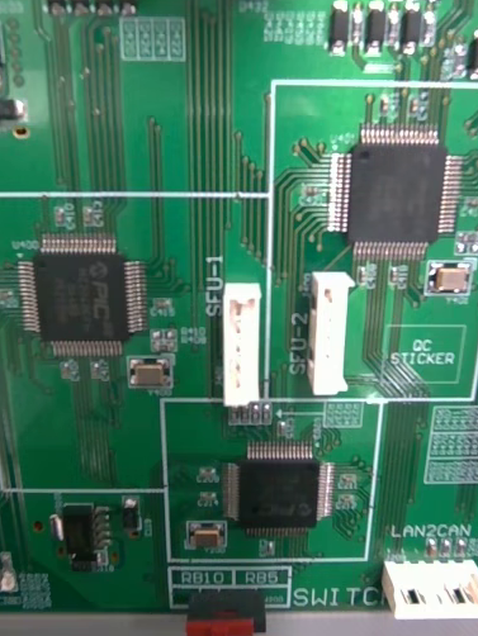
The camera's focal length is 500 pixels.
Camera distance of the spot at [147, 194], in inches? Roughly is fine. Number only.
2
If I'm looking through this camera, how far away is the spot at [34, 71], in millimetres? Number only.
49
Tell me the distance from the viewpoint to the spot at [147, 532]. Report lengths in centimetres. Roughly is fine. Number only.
6
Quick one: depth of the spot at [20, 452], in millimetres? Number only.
61
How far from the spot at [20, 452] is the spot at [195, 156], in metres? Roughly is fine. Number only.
0.04
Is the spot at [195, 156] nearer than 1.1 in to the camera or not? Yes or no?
no
